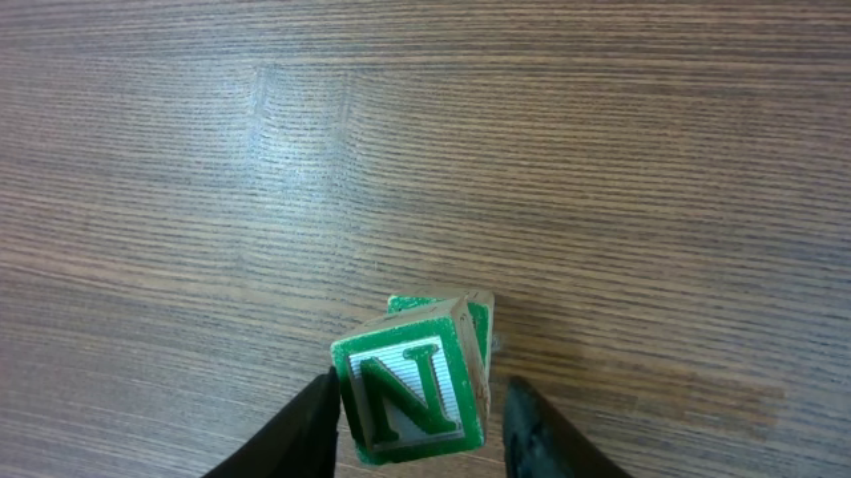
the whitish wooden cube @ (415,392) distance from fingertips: 0.004 metres
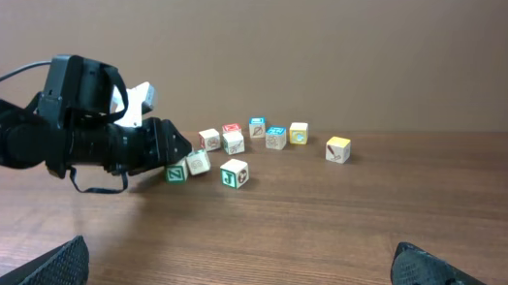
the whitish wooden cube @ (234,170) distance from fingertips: 0.362 metres
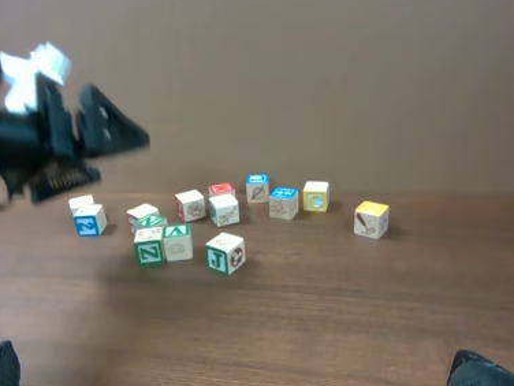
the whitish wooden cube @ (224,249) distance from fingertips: 0.360 metres
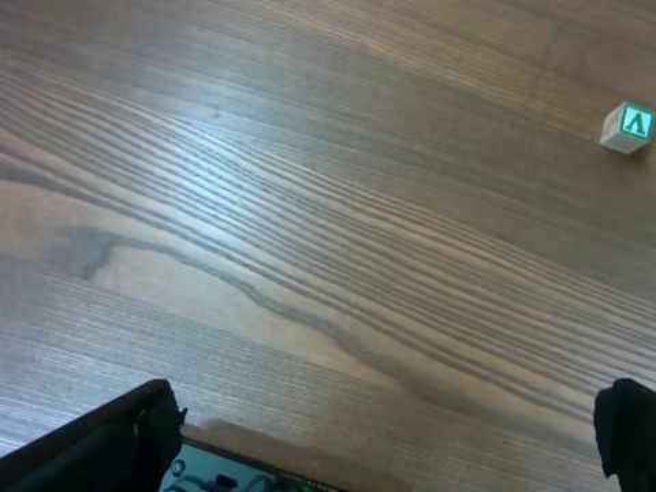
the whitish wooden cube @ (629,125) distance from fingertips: 0.368 metres
